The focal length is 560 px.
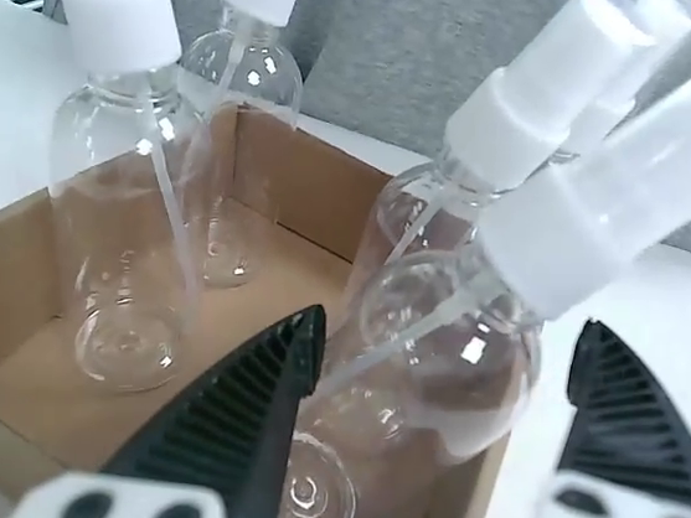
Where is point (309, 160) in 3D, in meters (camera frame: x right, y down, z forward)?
(-0.016, -0.043, 0.245)

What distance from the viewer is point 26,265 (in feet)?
0.591

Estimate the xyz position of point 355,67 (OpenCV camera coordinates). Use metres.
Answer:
(0.006, -0.108, 0.313)

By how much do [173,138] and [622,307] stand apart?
0.254 m

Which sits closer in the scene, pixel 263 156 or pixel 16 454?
pixel 16 454

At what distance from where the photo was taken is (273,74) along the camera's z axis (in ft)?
0.602

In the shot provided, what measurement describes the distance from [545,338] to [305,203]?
13.0 centimetres

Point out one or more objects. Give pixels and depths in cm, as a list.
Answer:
- grey fabric backdrop [452, 22]: 26.8 cm

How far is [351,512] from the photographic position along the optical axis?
17.3 centimetres

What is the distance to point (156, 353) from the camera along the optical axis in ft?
0.612

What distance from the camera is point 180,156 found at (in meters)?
0.146

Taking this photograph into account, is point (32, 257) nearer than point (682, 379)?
Yes

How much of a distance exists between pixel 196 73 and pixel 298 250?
0.104m

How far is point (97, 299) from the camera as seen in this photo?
168 mm

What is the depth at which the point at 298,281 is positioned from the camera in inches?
9.89

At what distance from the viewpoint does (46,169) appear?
26.8 cm

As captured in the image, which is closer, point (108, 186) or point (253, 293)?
point (108, 186)

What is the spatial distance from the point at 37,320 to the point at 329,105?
0.692ft
